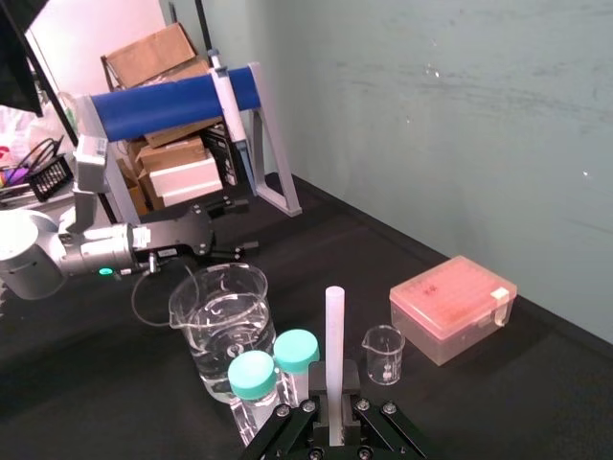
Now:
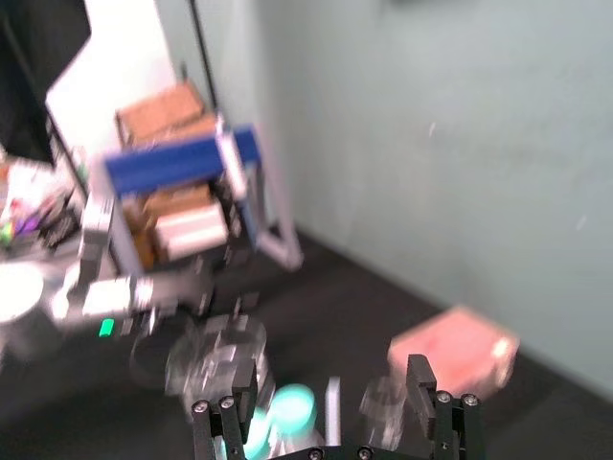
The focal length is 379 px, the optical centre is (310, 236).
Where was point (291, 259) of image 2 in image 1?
[291, 204]
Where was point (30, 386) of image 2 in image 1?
[32, 330]
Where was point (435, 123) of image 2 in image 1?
[441, 67]
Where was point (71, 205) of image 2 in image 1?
[60, 152]
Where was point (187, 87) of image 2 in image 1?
[177, 31]
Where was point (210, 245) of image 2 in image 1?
[206, 194]
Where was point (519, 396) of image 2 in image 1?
[515, 340]
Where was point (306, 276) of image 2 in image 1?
[304, 227]
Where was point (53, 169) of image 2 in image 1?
[38, 116]
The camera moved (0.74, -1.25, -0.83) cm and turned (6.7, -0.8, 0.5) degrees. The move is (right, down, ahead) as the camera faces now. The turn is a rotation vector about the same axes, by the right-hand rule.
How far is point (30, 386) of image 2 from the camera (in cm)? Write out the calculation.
In image 1: (32, 330)
Lens distortion: small
With the camera's turn undone = (32, 330) rotated by (-6.7, 0.8, -0.5) degrees = (31, 380)
Disparity in y = 380 - 386 = -6 px, too small to triangulate
Depth by eye: about 52.4 cm
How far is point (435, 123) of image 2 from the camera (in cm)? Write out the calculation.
In image 1: (441, 67)
Lens distortion: small
With the camera's turn undone = (441, 67) rotated by (-6.7, 0.8, -0.5) degrees = (440, 116)
Disparity in y = 116 - 123 = -7 px, too small to triangulate
Depth by eye: about 81.5 cm
